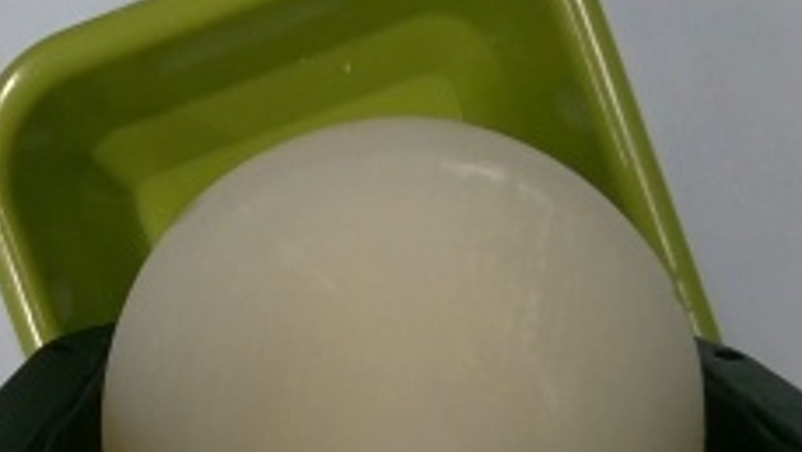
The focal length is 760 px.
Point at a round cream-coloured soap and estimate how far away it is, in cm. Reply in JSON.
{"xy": [404, 425], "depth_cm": 6.9}
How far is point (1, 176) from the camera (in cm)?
10.9
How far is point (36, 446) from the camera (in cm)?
6.8
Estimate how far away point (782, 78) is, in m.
0.14
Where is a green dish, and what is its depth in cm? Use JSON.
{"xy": [425, 12], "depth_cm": 12.1}
